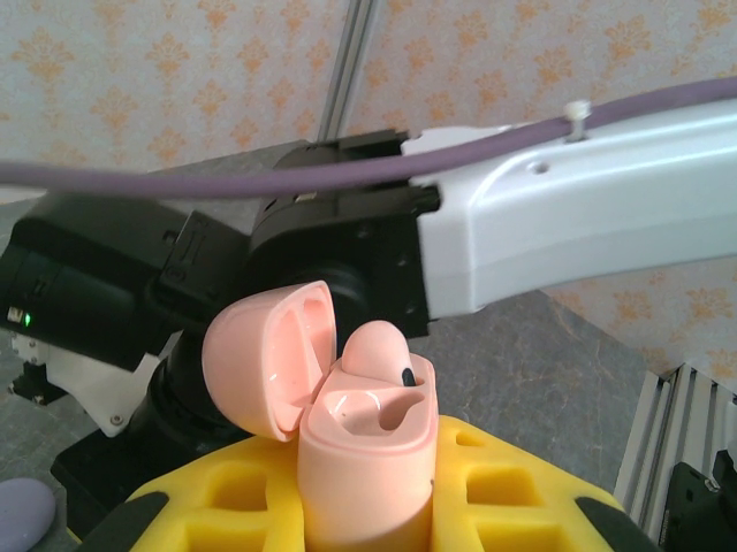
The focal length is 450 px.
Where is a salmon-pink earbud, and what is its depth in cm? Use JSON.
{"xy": [377, 351], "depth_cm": 8.2}
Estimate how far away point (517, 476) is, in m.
0.07
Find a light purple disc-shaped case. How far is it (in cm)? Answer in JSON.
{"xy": [27, 499], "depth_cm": 29.6}
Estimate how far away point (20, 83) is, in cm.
47.7
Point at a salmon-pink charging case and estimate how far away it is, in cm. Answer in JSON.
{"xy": [278, 382], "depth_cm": 7.8}
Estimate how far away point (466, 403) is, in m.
0.49
